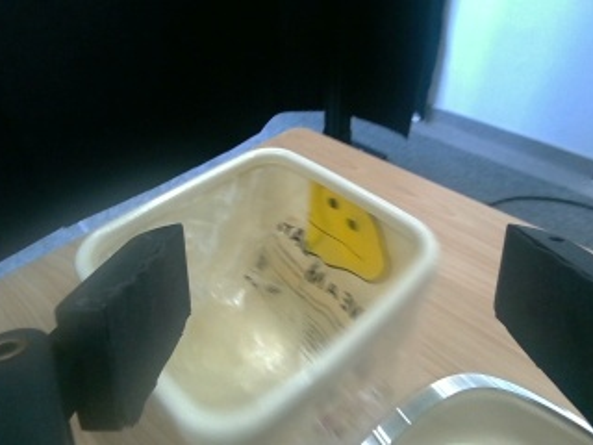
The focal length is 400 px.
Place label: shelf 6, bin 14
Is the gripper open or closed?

Open

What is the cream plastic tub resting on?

A wooden table

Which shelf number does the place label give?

The label gives shelf 6.

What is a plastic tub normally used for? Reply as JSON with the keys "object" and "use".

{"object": "plastic tub", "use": "holding or storing things such as food"}

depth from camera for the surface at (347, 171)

approx. 53.6 cm

